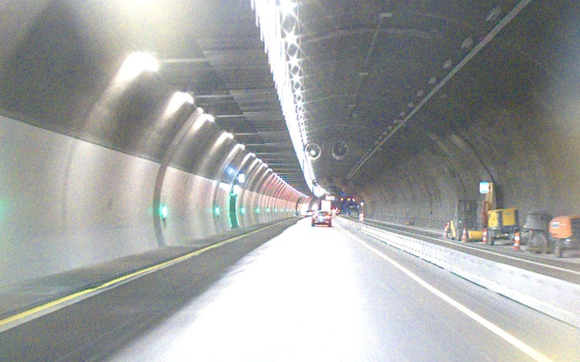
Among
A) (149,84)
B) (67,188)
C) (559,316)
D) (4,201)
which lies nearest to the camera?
(559,316)

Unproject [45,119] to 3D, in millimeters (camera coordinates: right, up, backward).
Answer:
(-5059, 1204, -19265)

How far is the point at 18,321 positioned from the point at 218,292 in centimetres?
511

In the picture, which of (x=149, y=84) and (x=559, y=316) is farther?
(x=149, y=84)

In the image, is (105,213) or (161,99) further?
(161,99)

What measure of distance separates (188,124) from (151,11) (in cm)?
1417

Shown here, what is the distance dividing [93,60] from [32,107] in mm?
2212

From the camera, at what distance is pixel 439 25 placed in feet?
110

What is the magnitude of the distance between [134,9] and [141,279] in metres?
5.44

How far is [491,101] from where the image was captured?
138 ft

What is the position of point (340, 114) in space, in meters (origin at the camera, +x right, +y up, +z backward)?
(3.68, 4.62, -66.75)

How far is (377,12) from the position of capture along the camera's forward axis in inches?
1273

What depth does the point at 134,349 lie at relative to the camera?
9992 mm

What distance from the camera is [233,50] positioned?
2216 centimetres

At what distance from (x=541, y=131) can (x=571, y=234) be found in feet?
28.6

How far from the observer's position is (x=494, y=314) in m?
13.7

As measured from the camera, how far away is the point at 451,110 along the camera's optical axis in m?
49.8

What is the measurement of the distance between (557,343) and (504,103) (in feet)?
100

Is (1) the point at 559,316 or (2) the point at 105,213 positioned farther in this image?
(2) the point at 105,213

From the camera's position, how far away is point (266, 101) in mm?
32742

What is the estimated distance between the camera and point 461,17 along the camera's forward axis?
31.3 meters

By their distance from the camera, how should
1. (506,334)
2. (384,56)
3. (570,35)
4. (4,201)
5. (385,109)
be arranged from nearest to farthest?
1. (506,334)
2. (4,201)
3. (570,35)
4. (384,56)
5. (385,109)

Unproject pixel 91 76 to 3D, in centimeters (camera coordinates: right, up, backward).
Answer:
(-437, 221, -2051)
